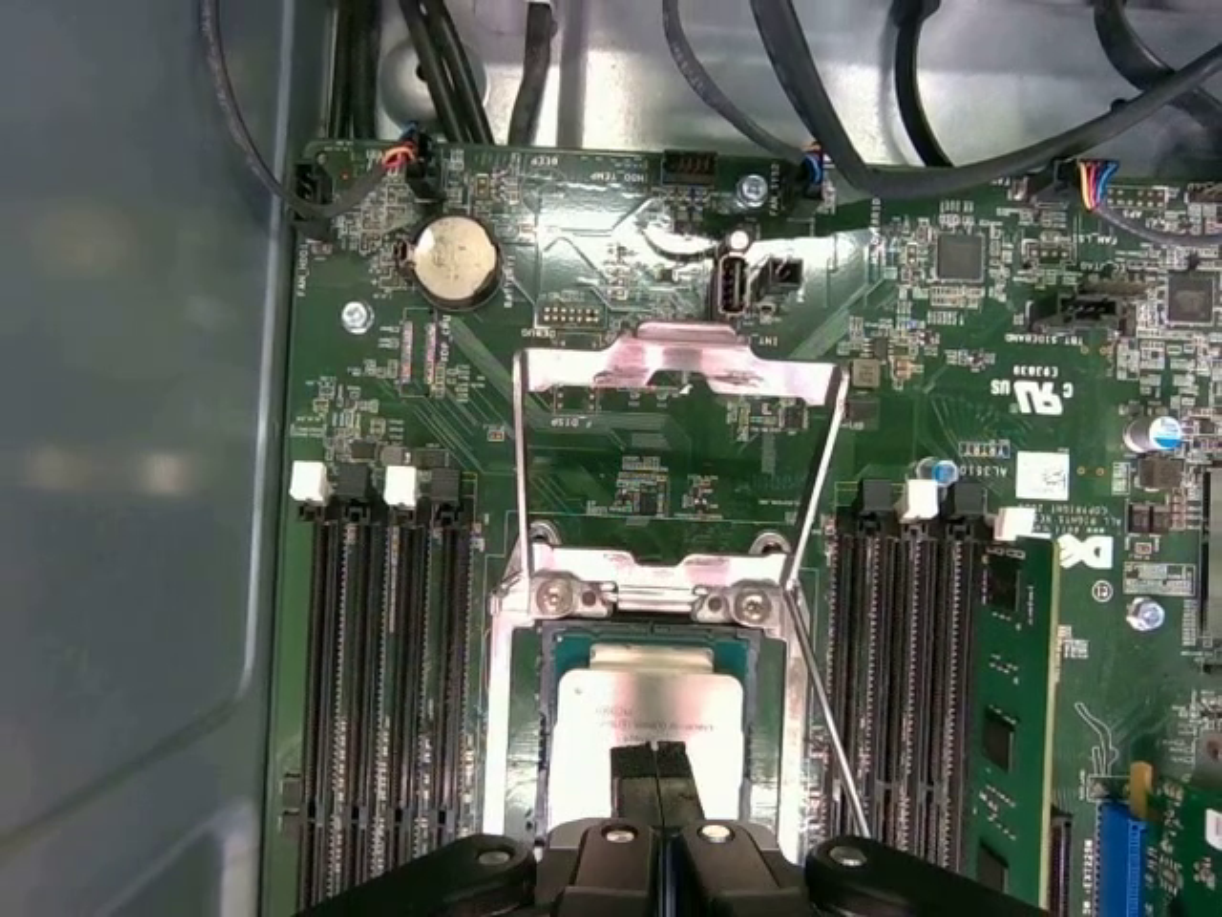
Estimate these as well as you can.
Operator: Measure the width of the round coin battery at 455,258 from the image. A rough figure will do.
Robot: 2 centimetres
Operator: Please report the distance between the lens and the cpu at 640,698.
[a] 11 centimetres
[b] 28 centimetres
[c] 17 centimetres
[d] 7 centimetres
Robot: [c]
